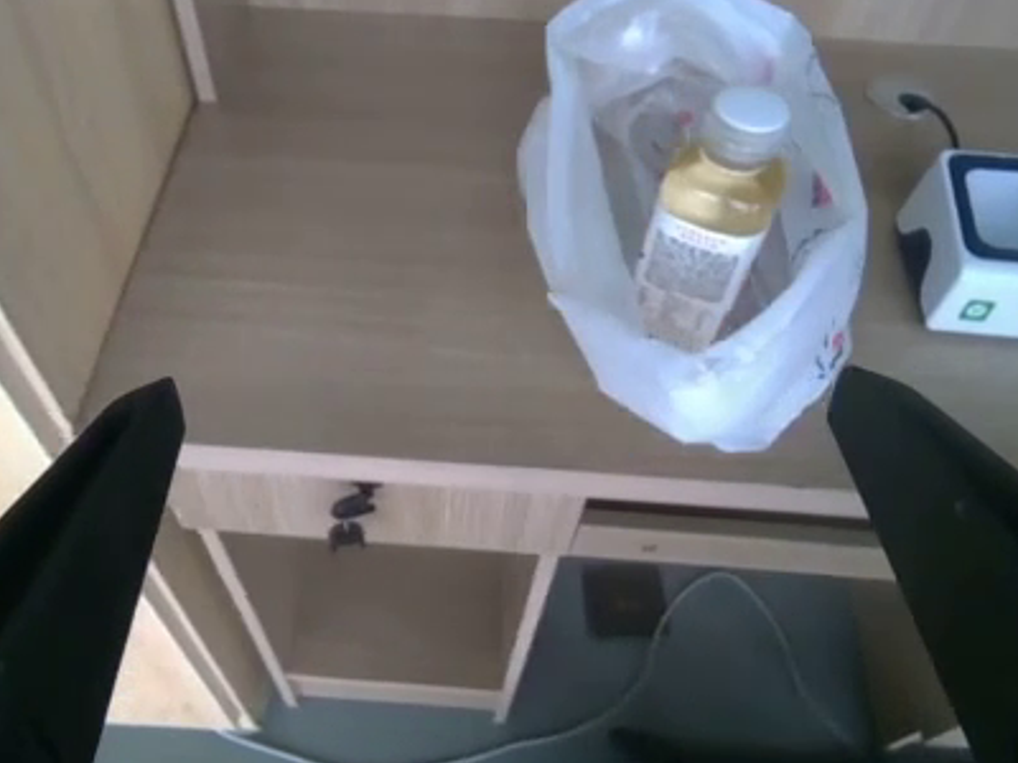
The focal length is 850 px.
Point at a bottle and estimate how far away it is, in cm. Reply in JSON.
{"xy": [726, 171], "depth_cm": 42.0}
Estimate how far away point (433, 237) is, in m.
0.603
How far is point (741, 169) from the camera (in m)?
0.417
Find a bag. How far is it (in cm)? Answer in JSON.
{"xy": [665, 36], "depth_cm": 60.2}
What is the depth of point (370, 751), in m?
1.090
